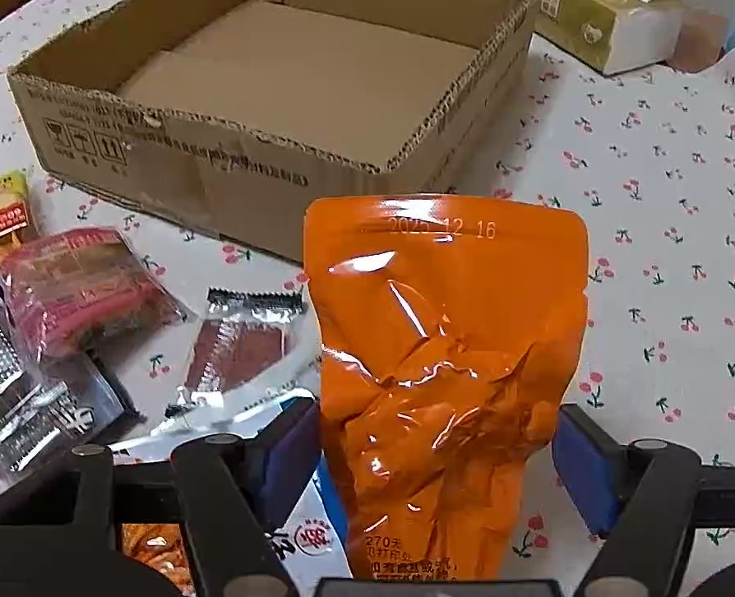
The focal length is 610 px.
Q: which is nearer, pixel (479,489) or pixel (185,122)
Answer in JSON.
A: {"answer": "pixel (479,489)"}
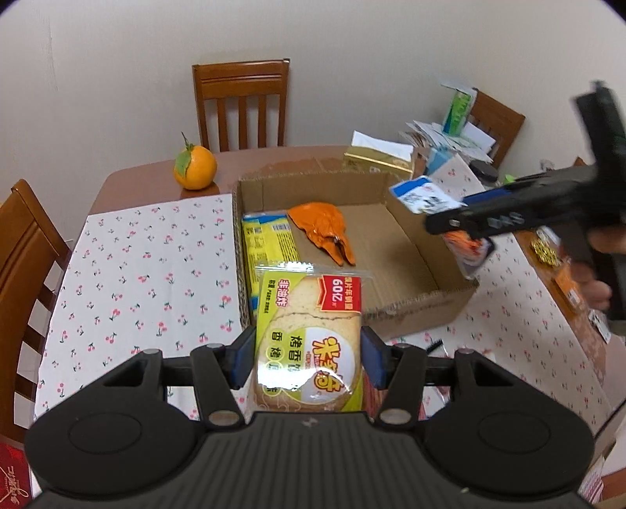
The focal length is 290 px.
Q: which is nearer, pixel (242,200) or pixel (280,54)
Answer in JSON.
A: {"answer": "pixel (242,200)"}
